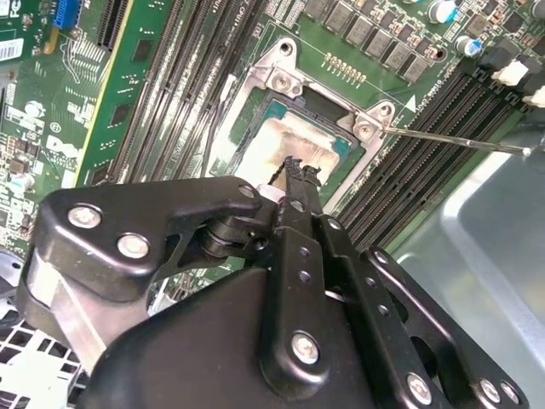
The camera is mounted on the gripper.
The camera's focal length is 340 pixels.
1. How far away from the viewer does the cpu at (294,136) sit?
Estimated at 162 mm.
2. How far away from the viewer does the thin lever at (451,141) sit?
Estimated at 122 mm.
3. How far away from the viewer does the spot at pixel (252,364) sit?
Estimated at 61 mm.
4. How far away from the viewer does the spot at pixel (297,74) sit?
Estimated at 151 mm.
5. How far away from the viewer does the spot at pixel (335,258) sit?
Estimated at 104 mm.
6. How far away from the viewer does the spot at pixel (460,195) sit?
Estimated at 185 mm.
